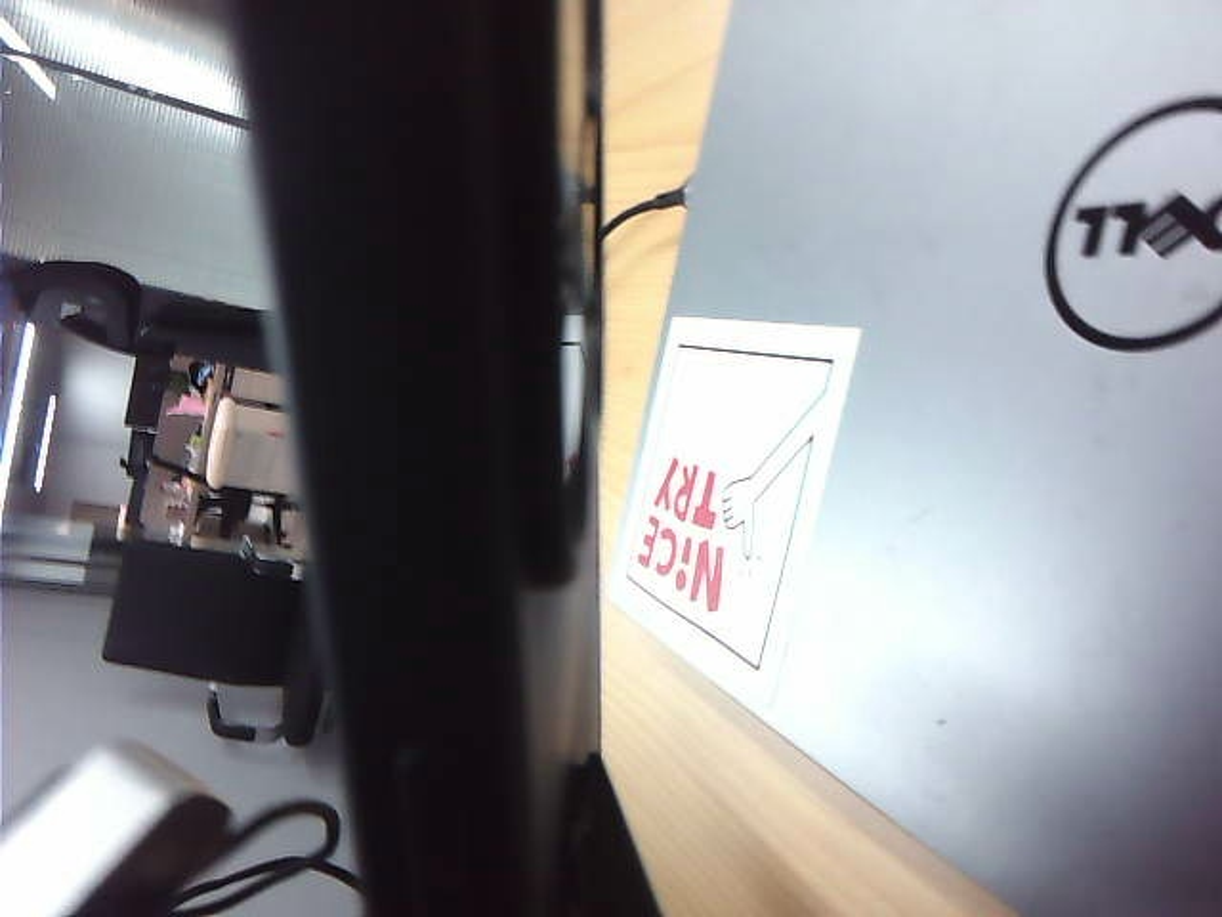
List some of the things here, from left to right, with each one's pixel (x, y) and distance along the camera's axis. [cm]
black plastic part: [98, 302], 110.8 cm
black plastic part: [140, 447], 446.9 cm
black office chair: [210, 616], 250.4 cm
black plastic part: [220, 726], 247.4 cm
black plastic part: [226, 333], 117.4 cm
silver Dell laptop: [1007, 639], 15.2 cm

